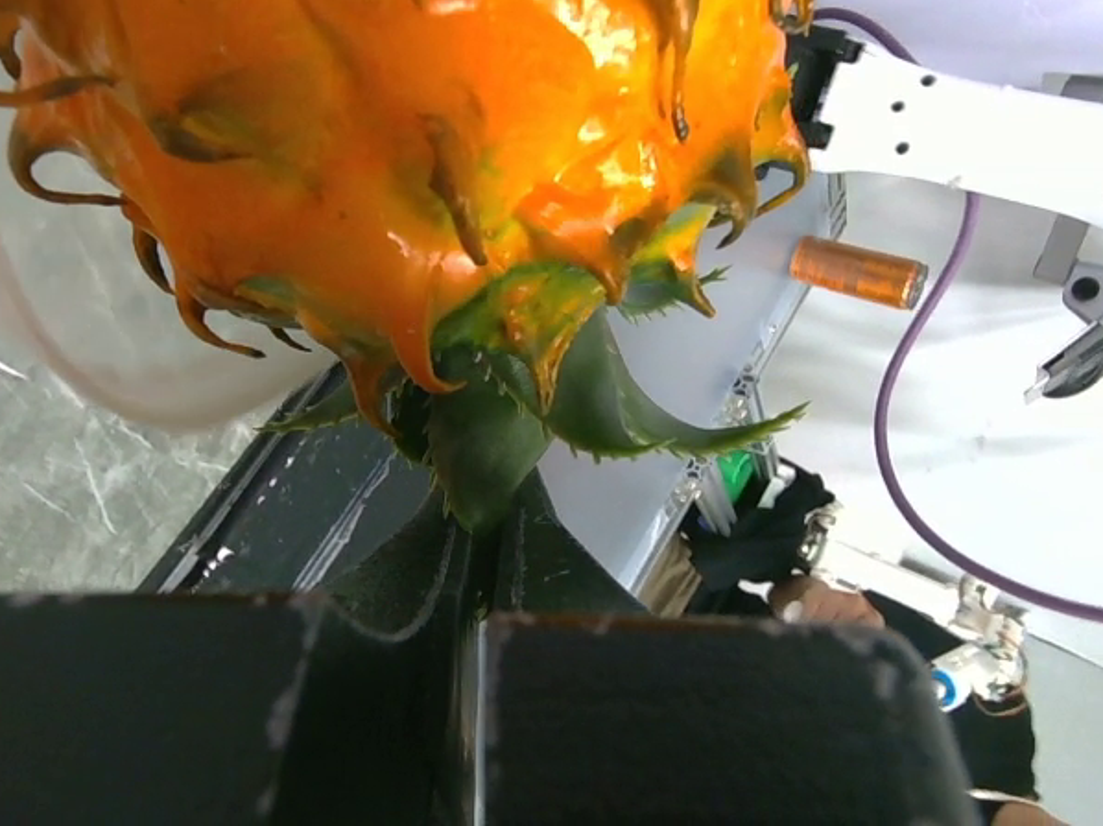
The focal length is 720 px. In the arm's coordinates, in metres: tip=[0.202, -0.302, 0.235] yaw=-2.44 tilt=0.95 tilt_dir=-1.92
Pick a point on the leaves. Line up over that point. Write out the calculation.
Leaves: pixel (498, 421)
Going straight down, the gripper lands at: (75, 264)
Offset right in the picture ≈ -0.025 m (measured parallel to the ground, though from here the point appears right of the landing spot)
Offset up in the picture ≈ 0.032 m (measured parallel to the ground, though from here the point appears below the landing spot)
Picture right, in the arm's axes = (cos(yaw), sin(yaw)) = (cos(-2.44), sin(-2.44)) = (-0.764, -0.645)
Picture up, in the arm's axes = (-sin(yaw), cos(yaw)) = (0.645, -0.764)
Move = offset right * picture right + offset up * picture up = -0.025 * (-0.764, -0.645) + 0.032 * (0.645, -0.764) = (0.040, -0.008) m
Target = tip + move = (0.202, -0.302) + (0.040, -0.008) = (0.242, -0.310) m
Distance to move = sqrt(0.040^2 + (-0.008)^2) = 0.041 m
Lined up already (within 0.02 m)? 0.041 >= 0.02, so no
